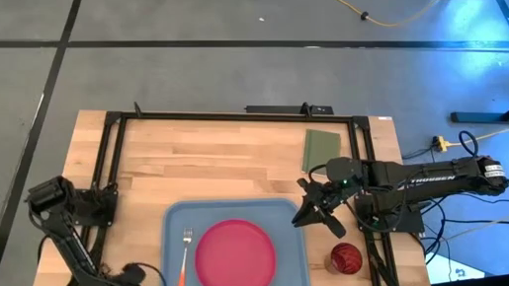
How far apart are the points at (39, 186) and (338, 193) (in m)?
0.68
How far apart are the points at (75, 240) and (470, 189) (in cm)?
90.3
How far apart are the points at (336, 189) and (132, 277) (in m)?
0.57
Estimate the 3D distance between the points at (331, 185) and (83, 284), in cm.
61.1
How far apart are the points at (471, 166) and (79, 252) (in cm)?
86.5
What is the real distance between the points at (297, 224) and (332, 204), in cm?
10.3
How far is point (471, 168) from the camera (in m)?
0.70
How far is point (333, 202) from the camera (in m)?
0.79
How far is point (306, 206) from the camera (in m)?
0.83
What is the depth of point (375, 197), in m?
0.94
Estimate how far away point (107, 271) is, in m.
0.83
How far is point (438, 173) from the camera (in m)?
0.72
